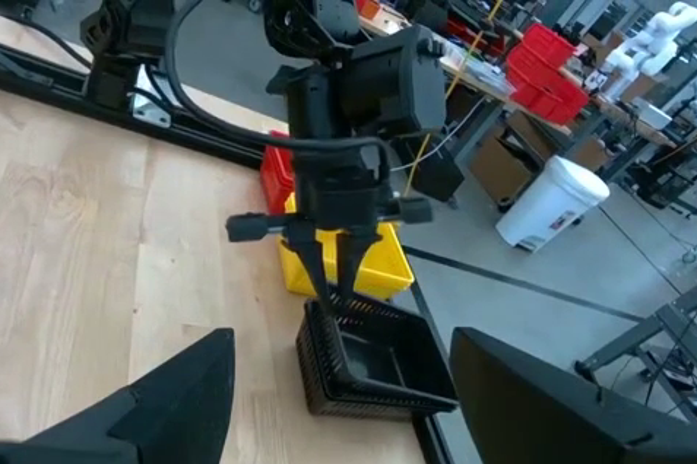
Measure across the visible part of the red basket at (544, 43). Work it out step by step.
Real span ≈ 27.9 cm
Opposite edges: (526, 31), (568, 60)
Apparent span = √((568 - 526)² + (60 - 31)²) = 51 px
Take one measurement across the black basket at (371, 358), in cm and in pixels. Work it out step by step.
Real span ≈ 11.9 cm
Opposite edges: (376, 301), (376, 416)
Apparent span = 416 - 301 = 115 px
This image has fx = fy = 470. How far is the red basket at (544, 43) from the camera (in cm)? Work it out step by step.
Depth = focal length · real span / apparent span = 470 · 27.9 / 51 = 257.1 cm
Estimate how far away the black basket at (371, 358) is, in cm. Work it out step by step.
Depth = focal length · real span / apparent span = 470 · 11.9 / 115 = 48.6 cm
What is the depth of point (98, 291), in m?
0.433
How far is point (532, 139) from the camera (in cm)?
349.0
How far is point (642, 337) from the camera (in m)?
2.322
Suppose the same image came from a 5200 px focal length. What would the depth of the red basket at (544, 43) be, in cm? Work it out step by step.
Depth = focal length · real span / apparent span = 5200 · 27.9 / 51 = 2844.7 cm
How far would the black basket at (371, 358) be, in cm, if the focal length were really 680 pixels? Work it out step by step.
Depth = focal length · real span / apparent span = 680 · 11.9 / 115 = 70.4 cm
